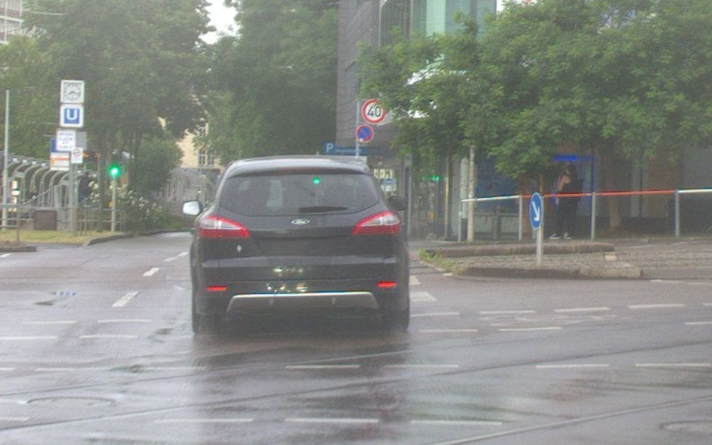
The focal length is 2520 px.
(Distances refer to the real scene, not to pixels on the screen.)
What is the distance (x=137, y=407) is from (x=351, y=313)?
564cm

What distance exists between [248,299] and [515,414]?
5.72m

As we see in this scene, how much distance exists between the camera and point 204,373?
17186 mm

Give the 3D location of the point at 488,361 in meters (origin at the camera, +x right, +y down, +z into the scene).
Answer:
(0.94, 0.98, 17.90)

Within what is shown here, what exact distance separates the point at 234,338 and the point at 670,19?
33971 mm

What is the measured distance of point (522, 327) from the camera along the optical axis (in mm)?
21135

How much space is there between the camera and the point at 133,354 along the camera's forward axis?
1884 cm

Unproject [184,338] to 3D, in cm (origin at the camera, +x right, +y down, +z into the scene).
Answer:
(-133, 90, 1959)

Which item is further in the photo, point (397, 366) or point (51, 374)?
point (397, 366)

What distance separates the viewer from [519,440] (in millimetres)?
13219

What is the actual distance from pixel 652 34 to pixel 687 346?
34.8 metres

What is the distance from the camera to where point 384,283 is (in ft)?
64.7

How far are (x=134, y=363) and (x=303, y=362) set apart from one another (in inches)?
48.5

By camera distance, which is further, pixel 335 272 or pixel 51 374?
pixel 335 272

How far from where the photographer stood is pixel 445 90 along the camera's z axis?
60491 millimetres

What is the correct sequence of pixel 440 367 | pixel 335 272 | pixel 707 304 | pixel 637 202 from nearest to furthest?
pixel 440 367, pixel 335 272, pixel 707 304, pixel 637 202

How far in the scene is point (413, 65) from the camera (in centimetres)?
5611

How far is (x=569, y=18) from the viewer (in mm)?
53292

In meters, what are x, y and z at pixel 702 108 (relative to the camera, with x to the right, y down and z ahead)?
(7.32, -2.39, 53.07)

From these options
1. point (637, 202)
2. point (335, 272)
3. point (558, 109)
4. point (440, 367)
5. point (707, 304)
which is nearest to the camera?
point (440, 367)

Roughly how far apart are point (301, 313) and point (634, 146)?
3630 centimetres

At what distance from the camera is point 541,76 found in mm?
54090

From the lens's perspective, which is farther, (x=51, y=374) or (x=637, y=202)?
(x=637, y=202)
